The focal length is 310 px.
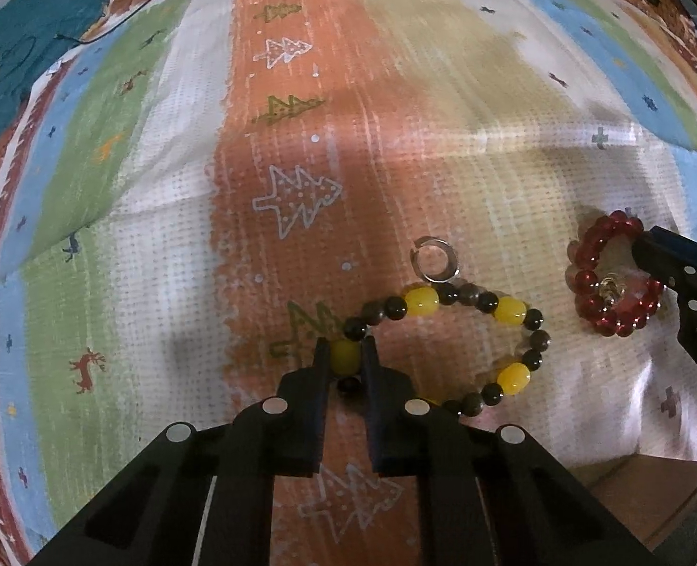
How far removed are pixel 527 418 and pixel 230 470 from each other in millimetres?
120

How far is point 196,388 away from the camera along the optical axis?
4.62 inches

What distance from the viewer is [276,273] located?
131 millimetres

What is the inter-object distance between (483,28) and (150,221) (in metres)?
0.276

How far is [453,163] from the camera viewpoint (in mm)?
140

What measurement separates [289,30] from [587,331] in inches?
10.89

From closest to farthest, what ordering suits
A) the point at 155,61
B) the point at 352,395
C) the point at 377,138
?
the point at 352,395
the point at 377,138
the point at 155,61

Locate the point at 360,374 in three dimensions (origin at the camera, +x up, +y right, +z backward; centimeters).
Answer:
(-3.4, 0.5, -11.4)

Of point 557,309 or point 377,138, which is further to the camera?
point 377,138

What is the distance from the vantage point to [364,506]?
10.3cm

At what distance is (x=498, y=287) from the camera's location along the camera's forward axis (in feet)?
0.414

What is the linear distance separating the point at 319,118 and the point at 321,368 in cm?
12.1

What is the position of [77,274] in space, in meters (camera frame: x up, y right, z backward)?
(0.003, -0.162, -0.134)

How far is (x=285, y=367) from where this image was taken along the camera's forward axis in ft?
0.395

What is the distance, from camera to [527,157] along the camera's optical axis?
13.8 cm

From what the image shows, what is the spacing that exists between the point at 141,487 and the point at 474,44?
283 mm

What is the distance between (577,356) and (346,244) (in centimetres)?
12.2

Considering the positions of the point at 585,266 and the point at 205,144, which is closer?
the point at 585,266

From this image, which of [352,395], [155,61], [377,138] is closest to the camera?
[352,395]

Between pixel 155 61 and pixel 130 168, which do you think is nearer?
pixel 130 168

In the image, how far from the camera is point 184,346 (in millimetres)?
123

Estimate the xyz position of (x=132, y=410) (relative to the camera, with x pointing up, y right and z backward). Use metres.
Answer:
(-0.063, -0.105, -0.116)

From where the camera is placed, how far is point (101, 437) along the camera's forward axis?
112mm
